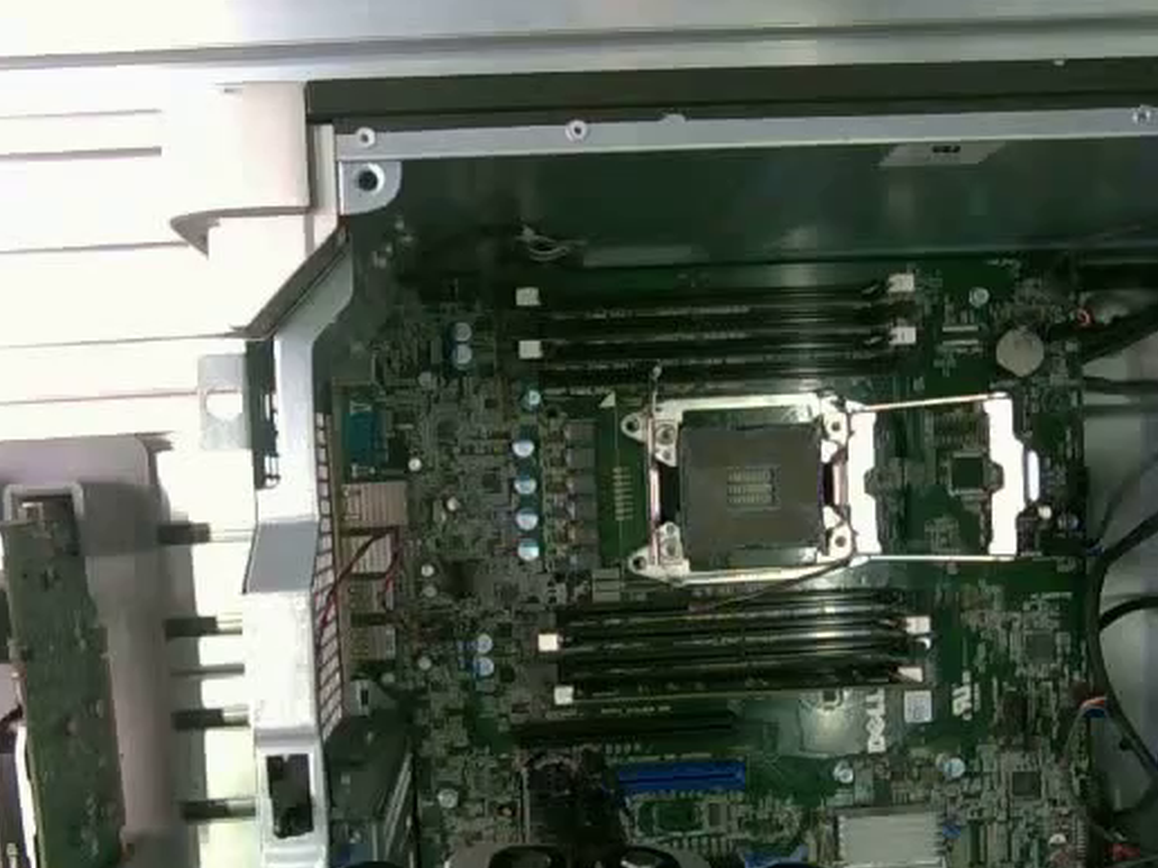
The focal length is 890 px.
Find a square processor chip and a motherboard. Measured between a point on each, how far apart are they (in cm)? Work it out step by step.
Square processor chip: pixel (750, 485), depth ≈ 35.7 cm
Motherboard: pixel (705, 552), depth ≈ 35.7 cm
Difference across the image ≈ 3.3 cm
Depth difference = 35.7 - 35.7 = 0.0 cm
Distance = sqrt(difference across the image^2 + depth difference^2) = sqrt(3.3^2 + 0.0^2) = 3.3 cm
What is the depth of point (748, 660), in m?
0.359
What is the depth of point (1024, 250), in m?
0.355
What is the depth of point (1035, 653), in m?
0.365
